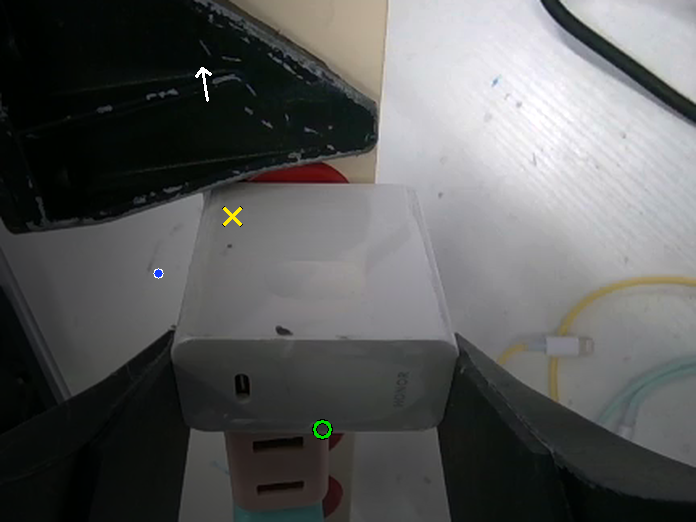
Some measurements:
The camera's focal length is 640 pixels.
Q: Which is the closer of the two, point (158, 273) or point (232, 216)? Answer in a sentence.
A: Between point (158, 273) and point (232, 216), the lens is nearest to point (232, 216).
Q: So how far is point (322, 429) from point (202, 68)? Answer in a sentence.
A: A string stretched from point (322, 429) to point (202, 68) would measure 7.9 centimetres.
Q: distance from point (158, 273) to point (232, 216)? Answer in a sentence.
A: Measured in 3D, the distance from point (158, 273) to point (232, 216) is 29.5 centimetres.
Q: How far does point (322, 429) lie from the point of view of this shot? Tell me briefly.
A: The scene depth at point (322, 429) is 13.1 centimetres.
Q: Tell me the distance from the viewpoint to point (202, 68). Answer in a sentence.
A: Relative to the camera, point (202, 68) sits at a depth of 13.1 centimetres.
